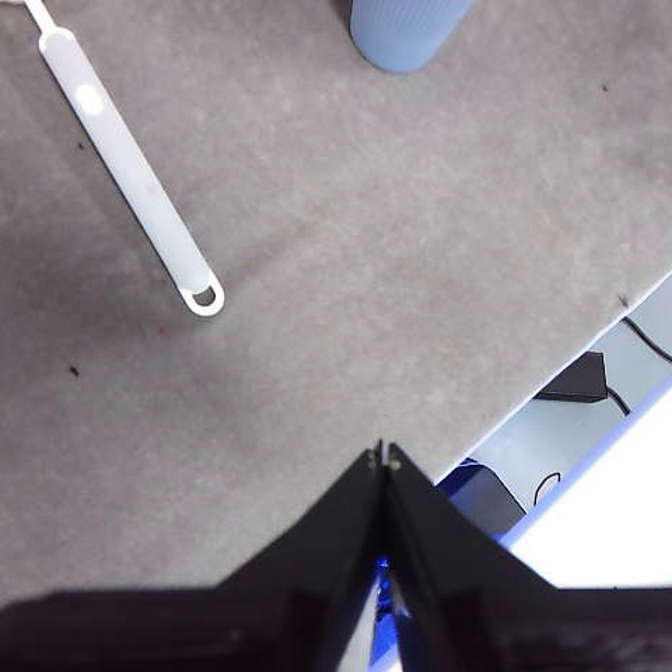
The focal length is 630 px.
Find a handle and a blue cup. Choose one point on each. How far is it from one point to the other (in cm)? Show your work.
Handle: at (102, 122), depth ≈ 32.5 cm
Blue cup: at (398, 34), depth ≈ 38.0 cm
Difference in the image plane ≈ 16.7 cm
Depth difference = 38.0 - 32.5 = 5.5 cm
Total distance = √(difference in the image plane² + depth difference²) = √(16.7² + 5.5²) = 17.6 cm
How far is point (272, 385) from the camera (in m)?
0.324
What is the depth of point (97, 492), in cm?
28.7
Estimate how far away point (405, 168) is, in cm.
38.5
